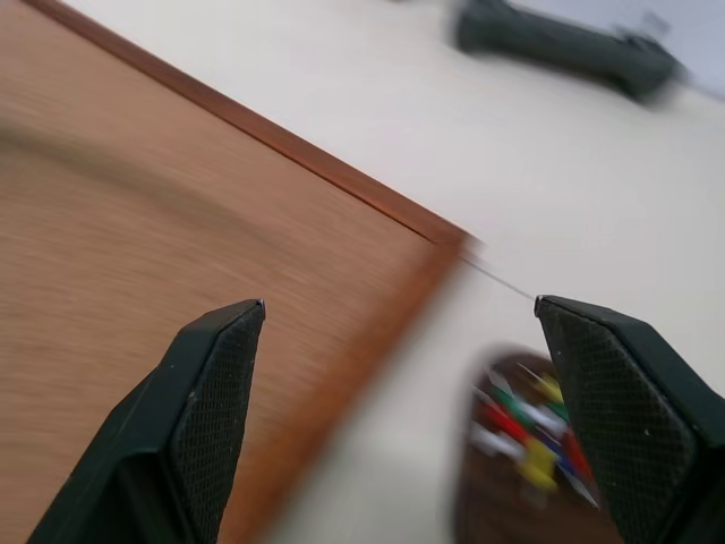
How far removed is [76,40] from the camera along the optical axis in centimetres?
28.9

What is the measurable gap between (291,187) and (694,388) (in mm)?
198

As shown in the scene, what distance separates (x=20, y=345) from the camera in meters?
0.153

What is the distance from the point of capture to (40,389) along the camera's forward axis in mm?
144

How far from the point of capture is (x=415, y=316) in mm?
188

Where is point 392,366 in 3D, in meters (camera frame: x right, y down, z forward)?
(0.014, 0.037, 0.177)

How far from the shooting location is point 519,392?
0.176m

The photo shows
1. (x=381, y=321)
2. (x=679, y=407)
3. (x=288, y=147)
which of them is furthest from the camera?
(x=288, y=147)

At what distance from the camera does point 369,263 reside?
20.7cm

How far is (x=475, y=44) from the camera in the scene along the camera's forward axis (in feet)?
1.330

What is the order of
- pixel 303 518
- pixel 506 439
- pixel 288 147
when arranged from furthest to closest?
pixel 288 147 > pixel 506 439 > pixel 303 518

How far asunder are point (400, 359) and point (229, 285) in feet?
0.252

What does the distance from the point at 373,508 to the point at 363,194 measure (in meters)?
0.151

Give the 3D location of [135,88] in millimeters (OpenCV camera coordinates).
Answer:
(-134, -111, 265)

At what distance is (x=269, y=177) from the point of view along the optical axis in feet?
0.768

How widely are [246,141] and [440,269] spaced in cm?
13.2

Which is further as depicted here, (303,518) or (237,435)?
(303,518)

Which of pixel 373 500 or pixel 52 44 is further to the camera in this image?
pixel 52 44

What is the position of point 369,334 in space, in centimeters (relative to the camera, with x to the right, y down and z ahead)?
(0.5, 2.5, 18.0)

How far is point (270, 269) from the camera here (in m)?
0.194

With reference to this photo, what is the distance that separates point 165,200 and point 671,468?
209 millimetres

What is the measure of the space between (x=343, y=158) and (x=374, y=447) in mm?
170

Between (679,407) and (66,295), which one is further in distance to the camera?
(66,295)
